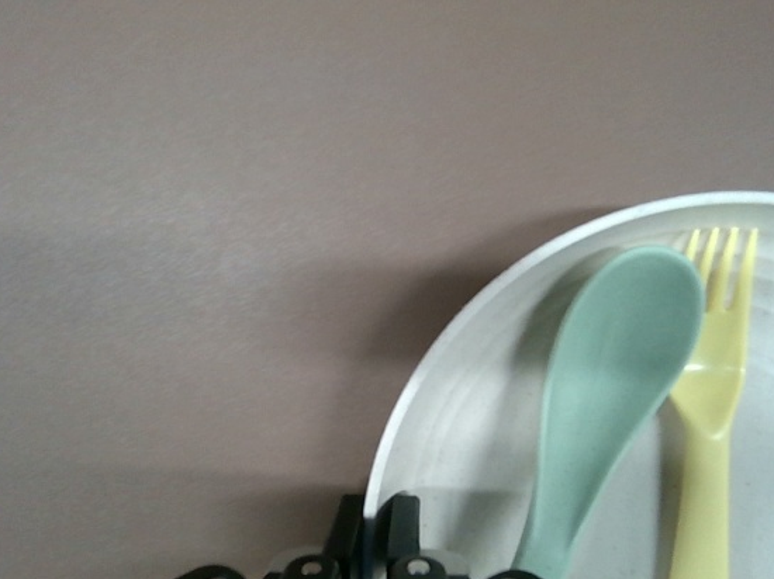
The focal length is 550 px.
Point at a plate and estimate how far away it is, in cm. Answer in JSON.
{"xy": [456, 449], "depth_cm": 16.0}
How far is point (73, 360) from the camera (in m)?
0.163
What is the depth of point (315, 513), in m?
0.170
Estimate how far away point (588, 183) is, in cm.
16.2
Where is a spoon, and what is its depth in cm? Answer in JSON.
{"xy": [631, 323], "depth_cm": 15.1}
